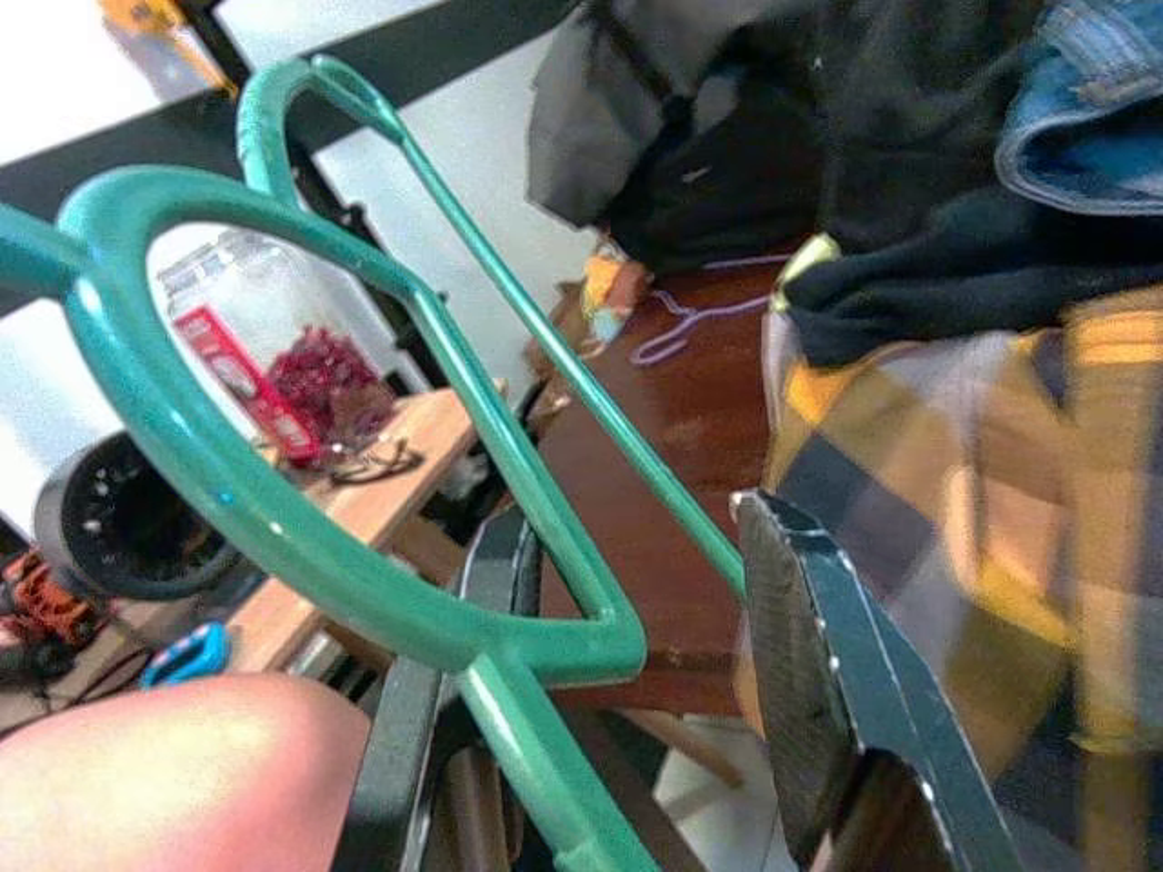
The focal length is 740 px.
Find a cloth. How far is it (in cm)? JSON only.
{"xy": [1000, 262], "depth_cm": 26.3}
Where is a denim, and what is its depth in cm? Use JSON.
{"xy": [1080, 146], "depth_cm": 23.5}
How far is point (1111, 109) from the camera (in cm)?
22.0
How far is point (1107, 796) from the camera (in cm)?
22.0
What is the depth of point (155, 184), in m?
0.077
